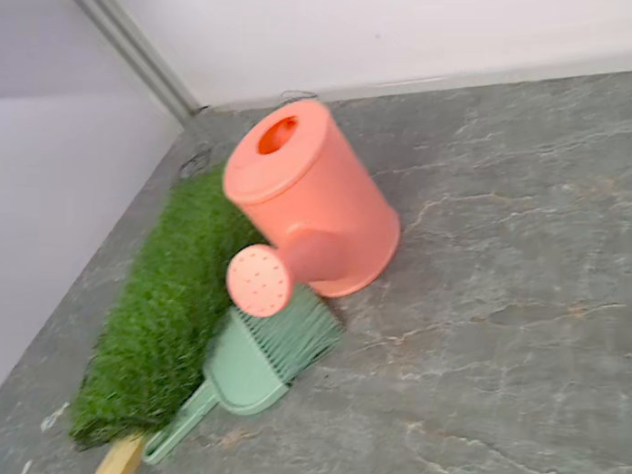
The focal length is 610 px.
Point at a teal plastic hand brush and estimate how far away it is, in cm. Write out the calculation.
Pixel: (265, 350)
Edge pixels: (145, 460), (315, 295)
Span in pixels = sqrt((315 - 145)^2 + (460 - 295)^2) = 237 px
Actual span ≈ 20.1 cm
Depth = focal length * actual span / span in pixels = 610 * 20.1 / 237 = 51.7 cm
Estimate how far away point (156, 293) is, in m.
0.567
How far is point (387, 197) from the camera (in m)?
0.535
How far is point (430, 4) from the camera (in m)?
0.541
